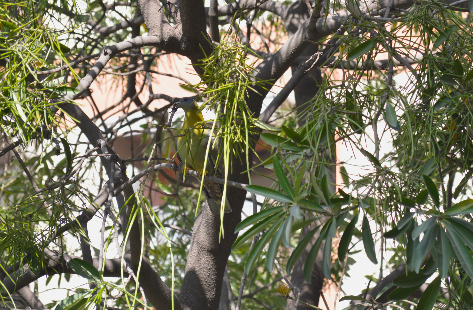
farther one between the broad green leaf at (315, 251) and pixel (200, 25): Pixel (200, 25).
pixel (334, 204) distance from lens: 4.2 feet.
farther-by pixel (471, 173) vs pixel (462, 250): 1.0 feet.
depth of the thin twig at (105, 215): 4.3 feet.
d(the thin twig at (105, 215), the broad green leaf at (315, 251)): 1.7 feet.
